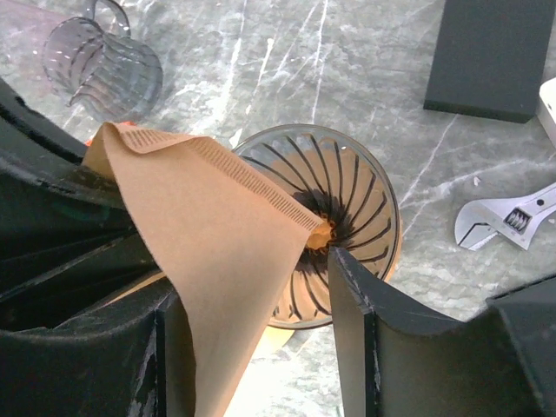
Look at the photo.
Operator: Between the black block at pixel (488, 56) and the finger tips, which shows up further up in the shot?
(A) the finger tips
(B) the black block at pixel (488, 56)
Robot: (B) the black block at pixel (488, 56)
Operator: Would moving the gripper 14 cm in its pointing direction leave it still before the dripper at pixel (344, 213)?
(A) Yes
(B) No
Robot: (B) No
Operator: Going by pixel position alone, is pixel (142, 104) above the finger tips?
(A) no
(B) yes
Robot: (B) yes
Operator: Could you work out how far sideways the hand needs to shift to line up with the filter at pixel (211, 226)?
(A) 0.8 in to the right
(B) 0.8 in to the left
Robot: (B) 0.8 in to the left
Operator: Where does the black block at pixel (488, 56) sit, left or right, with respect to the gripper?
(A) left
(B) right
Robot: (B) right
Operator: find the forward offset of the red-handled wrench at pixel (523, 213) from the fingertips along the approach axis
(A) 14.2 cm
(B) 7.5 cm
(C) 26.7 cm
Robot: (A) 14.2 cm
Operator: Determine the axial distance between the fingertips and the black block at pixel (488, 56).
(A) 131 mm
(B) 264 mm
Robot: (B) 264 mm
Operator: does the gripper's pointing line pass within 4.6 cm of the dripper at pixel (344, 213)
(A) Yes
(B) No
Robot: (B) No
